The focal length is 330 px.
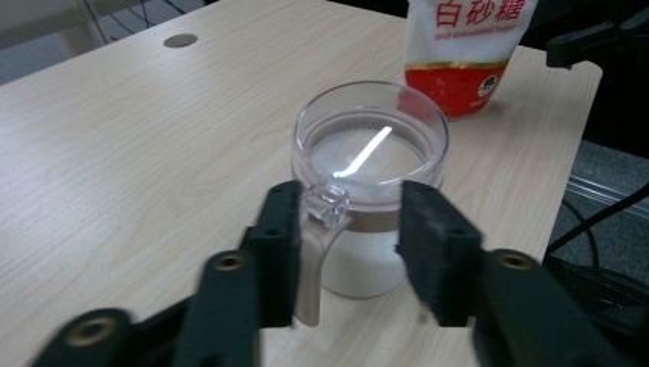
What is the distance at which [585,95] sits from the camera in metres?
0.372

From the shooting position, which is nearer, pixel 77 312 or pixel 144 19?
pixel 77 312

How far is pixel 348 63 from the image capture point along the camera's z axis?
434 millimetres

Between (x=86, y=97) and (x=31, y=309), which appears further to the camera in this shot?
(x=86, y=97)

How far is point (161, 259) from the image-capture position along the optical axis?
24.0cm

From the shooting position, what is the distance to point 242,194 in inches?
11.04

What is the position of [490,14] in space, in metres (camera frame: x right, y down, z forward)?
(0.135, -0.138, 0.268)

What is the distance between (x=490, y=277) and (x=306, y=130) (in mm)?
132

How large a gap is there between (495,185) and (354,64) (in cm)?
24.2

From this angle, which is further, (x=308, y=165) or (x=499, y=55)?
(x=499, y=55)

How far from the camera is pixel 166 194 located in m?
0.282

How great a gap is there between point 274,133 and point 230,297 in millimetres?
285

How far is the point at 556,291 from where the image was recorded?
0.061m

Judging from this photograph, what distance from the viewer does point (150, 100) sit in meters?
0.383

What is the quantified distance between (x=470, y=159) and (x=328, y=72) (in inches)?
8.23

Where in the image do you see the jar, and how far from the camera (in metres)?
(368, 153), 0.182 metres

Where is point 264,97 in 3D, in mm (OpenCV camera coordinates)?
(-70, -100, 382)

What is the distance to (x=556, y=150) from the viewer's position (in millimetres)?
310
